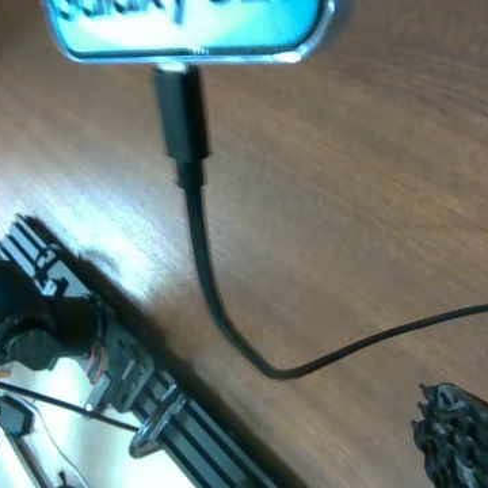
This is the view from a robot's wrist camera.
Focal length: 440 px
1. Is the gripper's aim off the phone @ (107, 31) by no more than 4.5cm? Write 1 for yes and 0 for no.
0
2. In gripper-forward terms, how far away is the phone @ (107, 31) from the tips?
2.4cm in the pointing direction.
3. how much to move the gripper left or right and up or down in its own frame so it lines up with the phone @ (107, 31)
Shift 1.9cm to the left and 7.3cm up.
